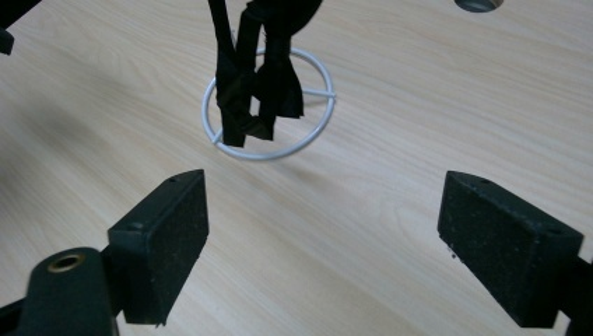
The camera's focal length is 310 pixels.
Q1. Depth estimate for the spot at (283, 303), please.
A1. Approx. 234 mm.

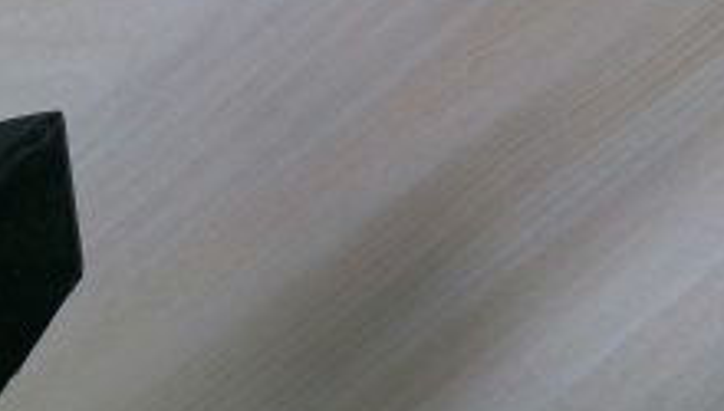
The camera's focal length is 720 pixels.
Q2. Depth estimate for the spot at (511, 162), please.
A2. Approx. 173 mm.

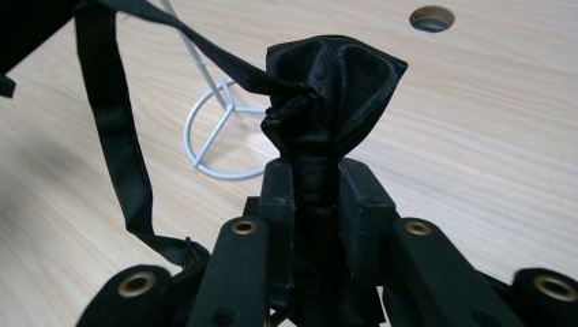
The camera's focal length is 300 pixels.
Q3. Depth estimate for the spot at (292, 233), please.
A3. Approx. 76 mm.

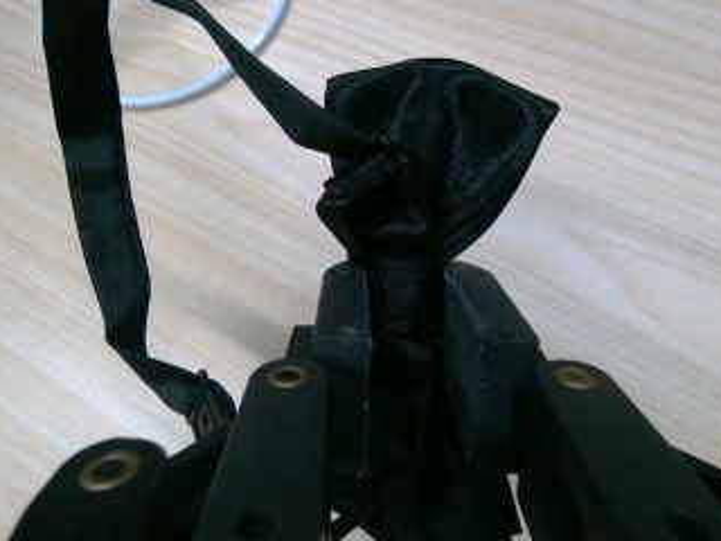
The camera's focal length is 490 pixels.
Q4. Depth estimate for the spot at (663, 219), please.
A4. Approx. 187 mm.

